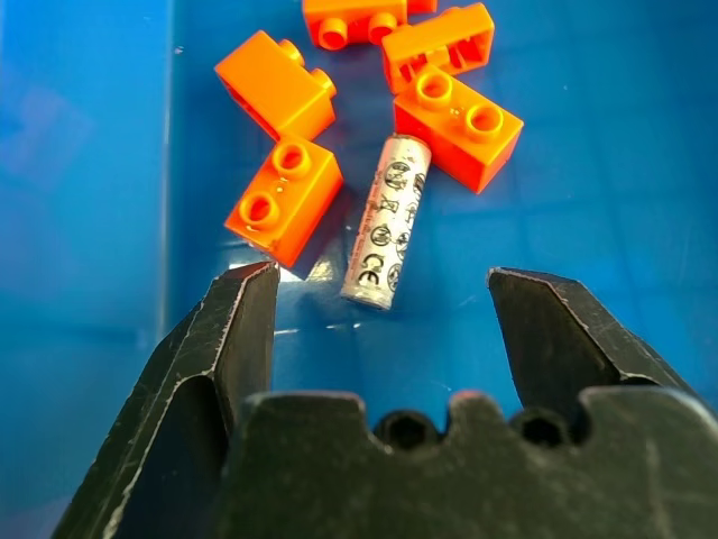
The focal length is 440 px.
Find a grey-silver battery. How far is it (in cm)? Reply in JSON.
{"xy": [397, 188], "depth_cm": 13.0}
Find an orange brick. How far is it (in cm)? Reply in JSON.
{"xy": [469, 134], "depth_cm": 12.4}
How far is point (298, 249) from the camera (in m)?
0.14
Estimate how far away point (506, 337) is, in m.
0.11
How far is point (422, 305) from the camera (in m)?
0.14
